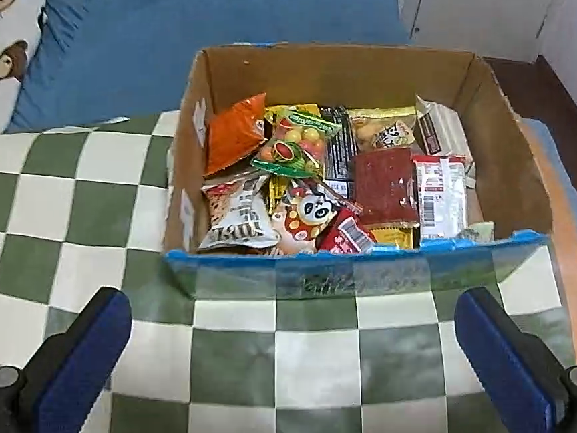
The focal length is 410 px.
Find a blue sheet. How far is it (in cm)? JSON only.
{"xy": [221, 19], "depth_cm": 124.8}
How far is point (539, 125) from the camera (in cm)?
58.7
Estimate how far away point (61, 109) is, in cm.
99.1
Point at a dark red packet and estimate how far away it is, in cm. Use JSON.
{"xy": [385, 182], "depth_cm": 40.0}
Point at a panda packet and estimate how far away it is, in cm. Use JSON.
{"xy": [311, 216], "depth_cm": 38.2}
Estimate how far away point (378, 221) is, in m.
0.385
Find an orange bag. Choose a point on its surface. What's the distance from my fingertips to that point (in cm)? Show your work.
Where the fingertips would meet: at (289, 276), depth ≈ 13.1 cm
Orange bag: at (234, 139), depth ≈ 42.9 cm
Ahead = object depth - fingertip depth = 42.9 - 13.1 = 29.8 cm
Right of the fingertips ≈ -5.8 cm
Down from the fingertips ≈ -6.6 cm
Straight-line distance = sqrt(ahead^2 + right^2 + down^2) = sqrt(29.8^2 + (-5.8)^2 + (-6.6)^2) = 31.1 cm
